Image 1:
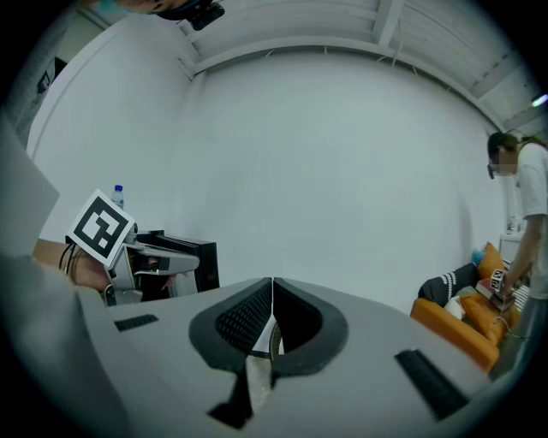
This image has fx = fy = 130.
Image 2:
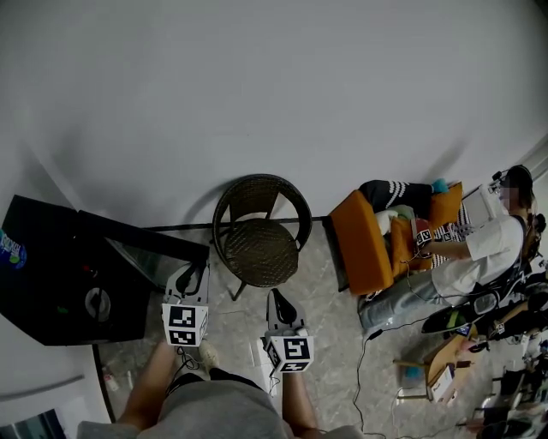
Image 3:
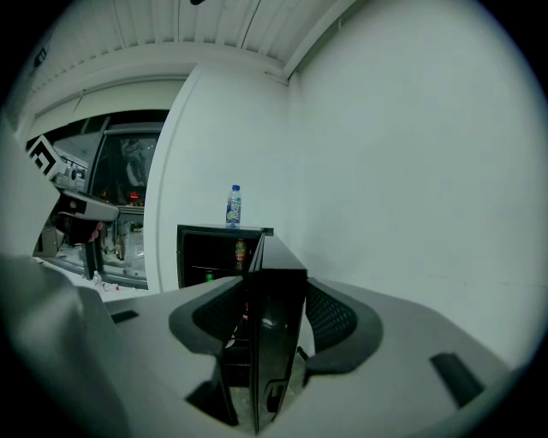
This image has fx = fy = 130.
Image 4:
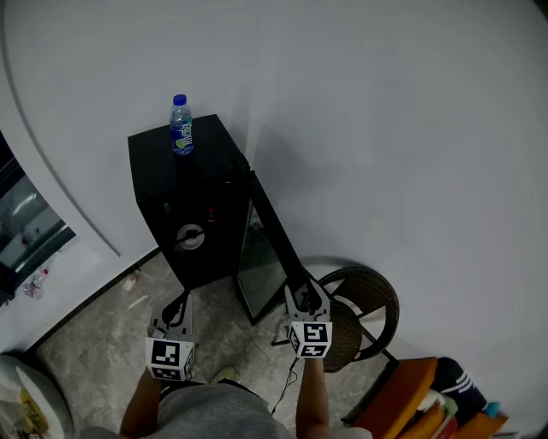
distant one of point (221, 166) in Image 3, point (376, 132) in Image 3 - point (221, 166) in Image 3
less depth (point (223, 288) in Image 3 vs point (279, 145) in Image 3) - point (223, 288) in Image 3
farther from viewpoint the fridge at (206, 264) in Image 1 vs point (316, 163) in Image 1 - point (316, 163) in Image 1
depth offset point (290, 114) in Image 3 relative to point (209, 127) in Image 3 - 21.0 centimetres
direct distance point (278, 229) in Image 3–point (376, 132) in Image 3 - 83.8 centimetres
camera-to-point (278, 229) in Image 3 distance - 97.7 centimetres
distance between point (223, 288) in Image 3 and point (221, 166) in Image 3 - 92.5 centimetres
